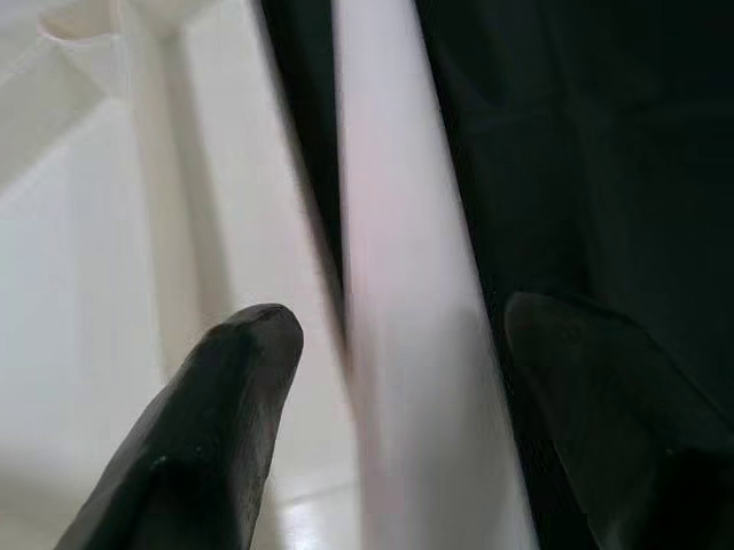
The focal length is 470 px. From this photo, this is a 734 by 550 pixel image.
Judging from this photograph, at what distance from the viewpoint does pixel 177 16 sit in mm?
236

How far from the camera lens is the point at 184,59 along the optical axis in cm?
23.3

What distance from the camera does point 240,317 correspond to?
0.271ft

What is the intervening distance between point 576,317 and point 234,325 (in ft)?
0.187

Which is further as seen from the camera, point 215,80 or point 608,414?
point 215,80

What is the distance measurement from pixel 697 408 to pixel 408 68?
0.529 ft

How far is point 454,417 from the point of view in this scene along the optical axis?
0.122 metres

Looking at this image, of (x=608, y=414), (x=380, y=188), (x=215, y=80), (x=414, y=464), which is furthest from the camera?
(x=215, y=80)

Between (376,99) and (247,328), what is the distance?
0.415 feet

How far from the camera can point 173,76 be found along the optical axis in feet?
0.752

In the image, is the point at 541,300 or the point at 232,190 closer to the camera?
the point at 541,300

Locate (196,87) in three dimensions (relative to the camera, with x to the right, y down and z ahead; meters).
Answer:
(-0.084, -0.089, 0.226)

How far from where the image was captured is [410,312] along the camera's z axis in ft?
0.453

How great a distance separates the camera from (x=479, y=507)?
11.3 cm

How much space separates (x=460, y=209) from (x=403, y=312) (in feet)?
0.168

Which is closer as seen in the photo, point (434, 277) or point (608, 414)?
point (608, 414)

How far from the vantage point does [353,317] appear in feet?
0.486

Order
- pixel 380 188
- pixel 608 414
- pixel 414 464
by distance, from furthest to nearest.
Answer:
pixel 380 188, pixel 414 464, pixel 608 414

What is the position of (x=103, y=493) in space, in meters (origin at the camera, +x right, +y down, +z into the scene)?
(-0.034, 0.028, 0.059)

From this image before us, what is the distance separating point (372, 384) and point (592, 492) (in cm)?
7.1

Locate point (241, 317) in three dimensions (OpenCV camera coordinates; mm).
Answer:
(-23, 9, 83)

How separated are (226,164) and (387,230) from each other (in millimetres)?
95

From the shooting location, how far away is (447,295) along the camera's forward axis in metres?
0.141
